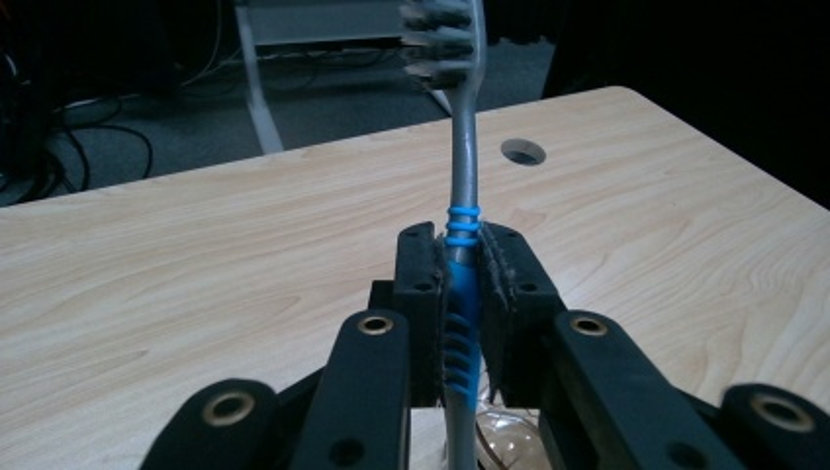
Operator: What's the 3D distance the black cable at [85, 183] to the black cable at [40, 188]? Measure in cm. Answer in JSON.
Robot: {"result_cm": 11.4}
